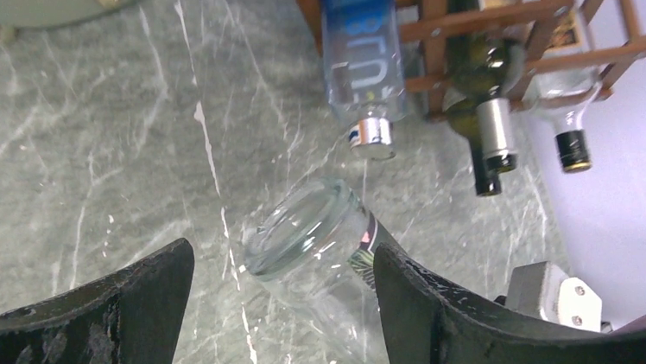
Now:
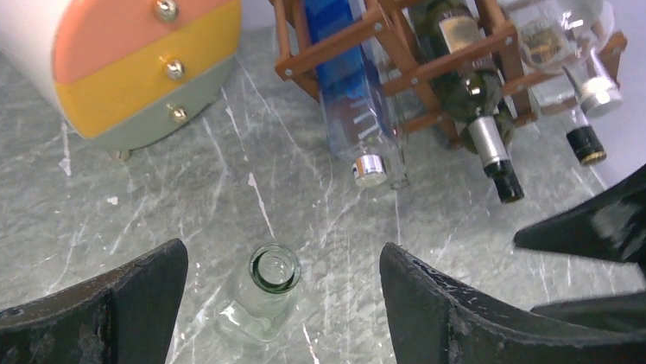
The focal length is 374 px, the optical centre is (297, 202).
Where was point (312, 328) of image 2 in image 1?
[252, 313]
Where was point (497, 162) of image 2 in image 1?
[503, 155]
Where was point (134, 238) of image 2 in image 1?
[13, 166]
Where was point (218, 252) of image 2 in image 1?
[143, 205]
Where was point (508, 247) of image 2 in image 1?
[462, 239]
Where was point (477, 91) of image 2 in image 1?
[497, 64]
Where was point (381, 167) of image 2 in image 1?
[389, 137]
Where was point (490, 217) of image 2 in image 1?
[452, 204]
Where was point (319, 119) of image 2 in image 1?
[295, 51]
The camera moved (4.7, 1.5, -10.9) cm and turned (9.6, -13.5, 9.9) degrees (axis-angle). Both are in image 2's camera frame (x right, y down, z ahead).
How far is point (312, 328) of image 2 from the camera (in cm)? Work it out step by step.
Same point in image 1: (252, 313)
Lens distortion: small
With the camera's turn undone = (252, 313) rotated by (-9.6, 13.5, -9.9) degrees = (367, 385)
Shift in y = 385 - 328 = 57 px
Pixels from centre = 385 - 202 = 183 px
Depth = (focal length × move down - pixels from centre × move ahead) / shift = (374 × 1.5 - 183 × (-10.9)) / 57 = (561 - (-1994.7)) / 57 = 2555.7 / 57 = 44.8 cm
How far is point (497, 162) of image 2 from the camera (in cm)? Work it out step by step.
Same point in image 1: (503, 155)
Lens distortion: small
With the camera's turn undone = (503, 155) rotated by (-9.6, 13.5, -9.9) degrees = (624, 166)
Shift in x = 624 - 497 = 127 px
Pixels from centre = 624 - 297 = 327 px
Depth = (focal length × move right - pixels from centre × move ahead) / shift = (374 × 4.7 - 327 × (-10.9)) / 127 = (1757.8 - (-3564.3)) / 127 = 5322.1 / 127 = 41.9 cm
